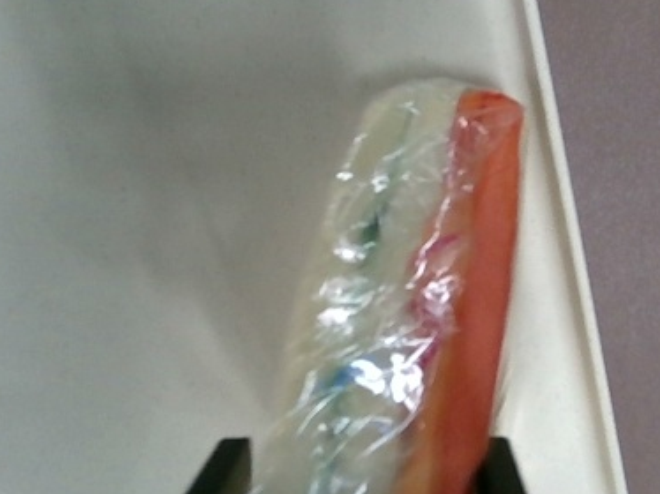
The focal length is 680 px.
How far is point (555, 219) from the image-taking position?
0.19 m

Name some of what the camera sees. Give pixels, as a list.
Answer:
- triangular clear-wrapped sandwich wedge (401, 337)

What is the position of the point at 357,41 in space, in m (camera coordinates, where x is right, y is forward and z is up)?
(0.008, 0.190, 0.058)

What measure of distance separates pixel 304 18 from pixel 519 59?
61 mm

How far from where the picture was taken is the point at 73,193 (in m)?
0.22

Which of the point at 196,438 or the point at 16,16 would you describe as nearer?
the point at 16,16

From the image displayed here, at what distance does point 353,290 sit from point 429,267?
18 mm

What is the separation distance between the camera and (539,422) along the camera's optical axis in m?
0.21

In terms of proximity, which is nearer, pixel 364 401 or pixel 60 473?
pixel 364 401

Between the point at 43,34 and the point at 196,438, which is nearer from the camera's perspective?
the point at 43,34

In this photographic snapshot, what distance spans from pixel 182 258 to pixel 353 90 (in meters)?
0.07

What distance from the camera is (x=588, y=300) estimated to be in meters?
0.20

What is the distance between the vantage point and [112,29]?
20.1cm

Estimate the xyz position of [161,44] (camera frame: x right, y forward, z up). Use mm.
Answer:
(-48, 200, 58)

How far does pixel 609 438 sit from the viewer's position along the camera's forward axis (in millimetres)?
207

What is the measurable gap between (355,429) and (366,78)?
0.10 m

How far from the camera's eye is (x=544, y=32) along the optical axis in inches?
7.13

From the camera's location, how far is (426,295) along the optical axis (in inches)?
5.80
